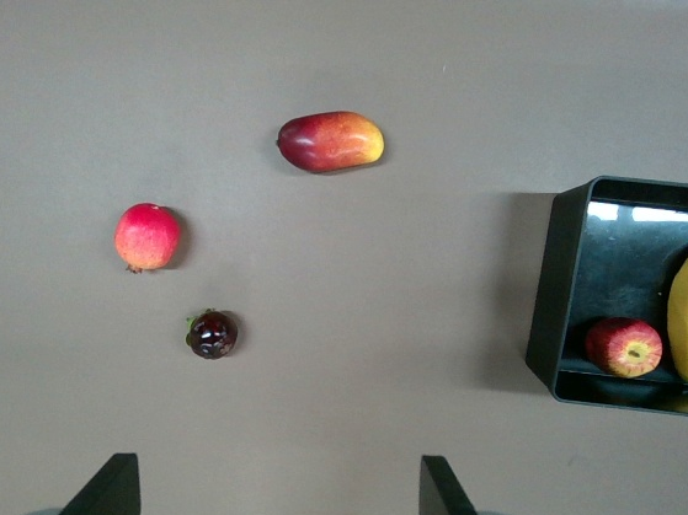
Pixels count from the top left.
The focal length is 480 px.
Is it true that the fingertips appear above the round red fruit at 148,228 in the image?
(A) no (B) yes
A
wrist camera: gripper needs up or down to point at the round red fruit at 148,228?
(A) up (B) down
A
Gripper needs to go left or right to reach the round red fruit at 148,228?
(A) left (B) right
A
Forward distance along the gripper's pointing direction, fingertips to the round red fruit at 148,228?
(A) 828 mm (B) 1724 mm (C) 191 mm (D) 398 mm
D
